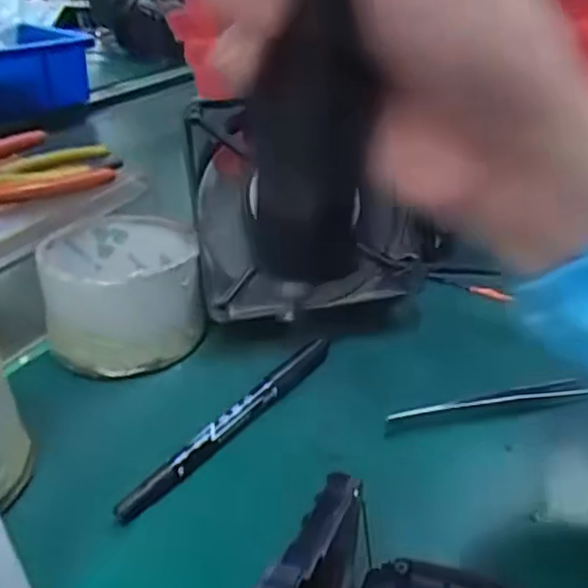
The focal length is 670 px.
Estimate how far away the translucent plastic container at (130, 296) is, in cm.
36.8
